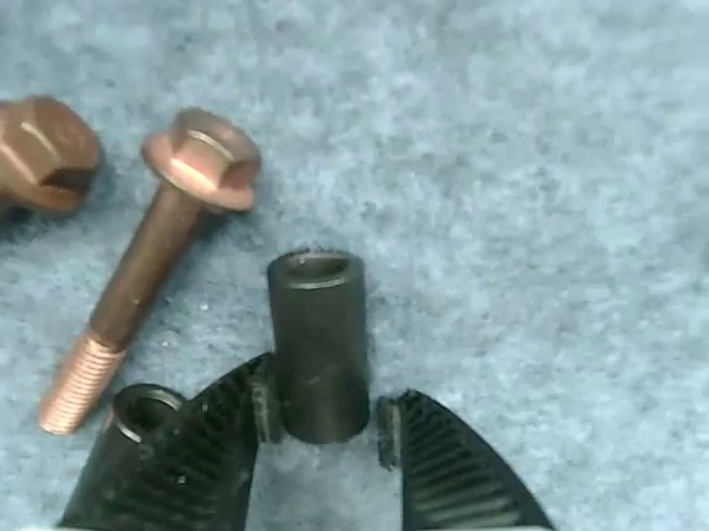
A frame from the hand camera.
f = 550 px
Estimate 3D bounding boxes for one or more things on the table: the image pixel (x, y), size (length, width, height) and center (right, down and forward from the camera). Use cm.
- copper flange bolt: [204, 162]; [7.4, 1.7, 1.6]; [-4.0, 0.7, 9.9] cm

